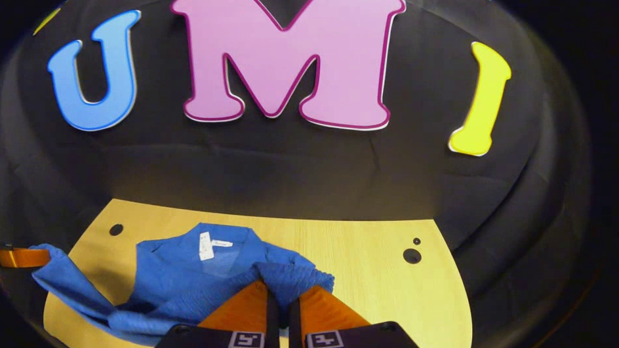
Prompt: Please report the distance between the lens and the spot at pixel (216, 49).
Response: 9.4 inches.

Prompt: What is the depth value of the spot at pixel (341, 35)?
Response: 9.3 inches.

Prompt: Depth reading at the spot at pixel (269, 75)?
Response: 10.9 inches.

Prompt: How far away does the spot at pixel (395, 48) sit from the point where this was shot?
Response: 9.7 inches.

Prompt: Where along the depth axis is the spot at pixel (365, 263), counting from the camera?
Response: 17.2 inches.

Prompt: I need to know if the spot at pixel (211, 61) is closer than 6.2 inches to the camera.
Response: No.

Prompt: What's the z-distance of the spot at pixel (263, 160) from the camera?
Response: 15.7 inches.

